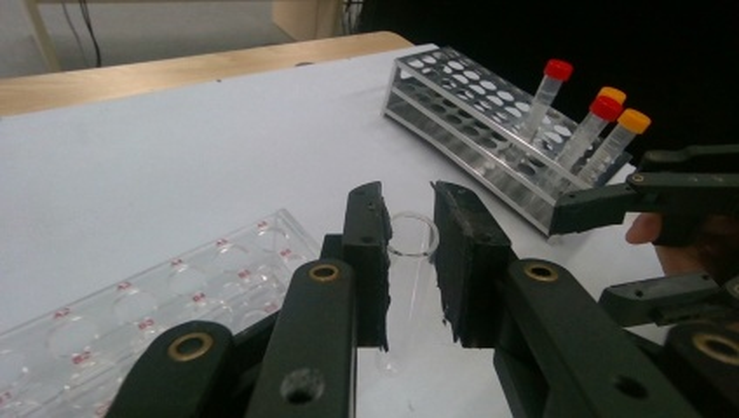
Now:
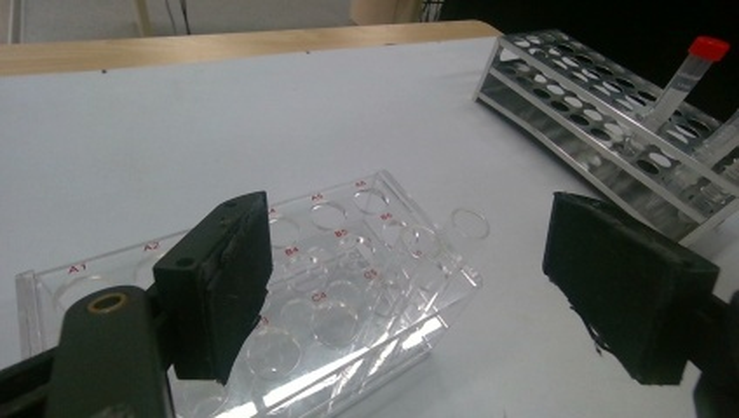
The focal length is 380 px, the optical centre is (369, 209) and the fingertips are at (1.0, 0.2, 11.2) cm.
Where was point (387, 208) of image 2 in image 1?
[288, 243]
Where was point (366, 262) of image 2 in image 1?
[269, 296]
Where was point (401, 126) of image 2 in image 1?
[314, 149]
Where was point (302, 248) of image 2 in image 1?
[210, 292]
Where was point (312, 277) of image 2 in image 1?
[218, 316]
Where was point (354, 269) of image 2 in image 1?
[258, 304]
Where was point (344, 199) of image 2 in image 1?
[247, 241]
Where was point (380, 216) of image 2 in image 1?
[280, 253]
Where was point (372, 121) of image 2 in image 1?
[285, 146]
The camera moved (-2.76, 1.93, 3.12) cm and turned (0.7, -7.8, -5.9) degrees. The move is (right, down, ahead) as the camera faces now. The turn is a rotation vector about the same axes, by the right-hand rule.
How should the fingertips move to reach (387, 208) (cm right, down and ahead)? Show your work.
Same point in image 1: (288, 243)
Lens distortion: small
With the camera's turn undone = (288, 243) rotated by (-0.7, 7.8, 5.9) degrees = (338, 241)
Parallax in x = 338 - 387 = -49 px
Pixels from centre = 338 - 369 = -31 px
Depth = (focal length * move right - pixels from centre * move ahead) / parallax = (380 * (-2.76) - (-31) * 3.12) / (-49) = (-1048.8 - (-96.72)) / (-49) = -952.08 / (-49) = 19.4 cm
Right of the camera = (x - centre x) * depth / focal length = (387 - 369) * 19.4 / 380 = 0.9 cm
Down from the camera = (y - centre y) * depth / focal length = (208 - 209) * 19.4 / 380 = -0.1 cm
Offset = (right, down, depth) - fingertips = (0.9, -0.1, 19.4) - (1.0, 0.2, 11.2) = (-0.1, -0.3, 8.2) cm
Between the fingers? no
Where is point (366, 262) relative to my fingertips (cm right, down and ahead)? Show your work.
Same point in image 1: (269, 296)
Lens distortion: small
With the camera's turn undone = (269, 296) rotated by (-0.7, 7.8, 5.9) degrees = (314, 291)
Parallax in x = 314 - 366 = -52 px
Pixels from centre = 314 - 369 = -55 px
Depth = (focal length * move right - pixels from centre * move ahead) / parallax = (380 * (-2.76) - (-55) * 3.12) / (-52) = (-1048.8 - (-171.6)) / (-52) = -877.2 / (-52) = 16.9 cm
Right of the camera = (x - centre x) * depth / focal length = (366 - 369) * 16.9 / 380 = -0.1 cm
Down from the camera = (y - centre y) * depth / focal length = (262 - 209) * 16.9 / 380 = 2.4 cm
Offset = (right, down, depth) - fingertips = (-0.1, 2.4, 16.9) - (1.0, 0.2, 11.2) = (-1.1, 2.2, 5.7) cm
Between the fingers? no
